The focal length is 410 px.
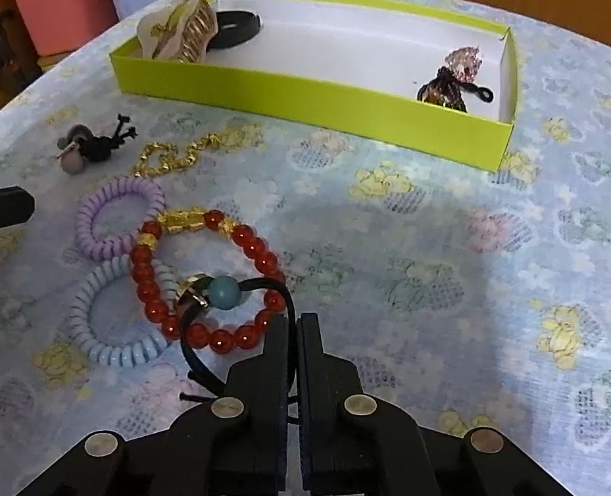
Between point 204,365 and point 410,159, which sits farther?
point 410,159

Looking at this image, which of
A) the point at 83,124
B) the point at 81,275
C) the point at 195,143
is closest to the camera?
the point at 81,275

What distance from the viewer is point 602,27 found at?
31.73 inches

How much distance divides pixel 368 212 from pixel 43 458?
18.3 centimetres

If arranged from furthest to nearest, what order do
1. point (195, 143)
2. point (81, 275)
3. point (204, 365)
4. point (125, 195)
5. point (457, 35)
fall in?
point (457, 35) → point (195, 143) → point (125, 195) → point (81, 275) → point (204, 365)

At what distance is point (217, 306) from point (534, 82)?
288 mm

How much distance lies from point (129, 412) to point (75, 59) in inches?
14.44

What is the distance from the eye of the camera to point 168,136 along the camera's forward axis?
0.24m

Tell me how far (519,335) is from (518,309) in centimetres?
1.2

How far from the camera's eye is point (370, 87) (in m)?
0.26

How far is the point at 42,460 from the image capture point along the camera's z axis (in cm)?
12.0

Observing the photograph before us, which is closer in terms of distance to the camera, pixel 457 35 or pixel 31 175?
pixel 31 175

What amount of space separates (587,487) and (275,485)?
130 millimetres

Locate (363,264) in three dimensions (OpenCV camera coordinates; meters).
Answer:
(0.025, 0.007, 0.174)

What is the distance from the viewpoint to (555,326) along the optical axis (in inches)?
5.85

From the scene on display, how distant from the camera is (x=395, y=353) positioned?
0.15 m

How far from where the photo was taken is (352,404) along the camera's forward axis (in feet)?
0.25

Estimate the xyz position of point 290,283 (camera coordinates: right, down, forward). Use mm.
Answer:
(-6, 15, 170)

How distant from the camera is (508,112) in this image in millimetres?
203

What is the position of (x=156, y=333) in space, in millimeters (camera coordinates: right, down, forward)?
(-59, 35, 151)

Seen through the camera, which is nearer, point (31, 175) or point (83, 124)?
point (31, 175)

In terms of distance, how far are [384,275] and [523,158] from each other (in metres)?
0.12

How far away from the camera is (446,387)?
0.456ft
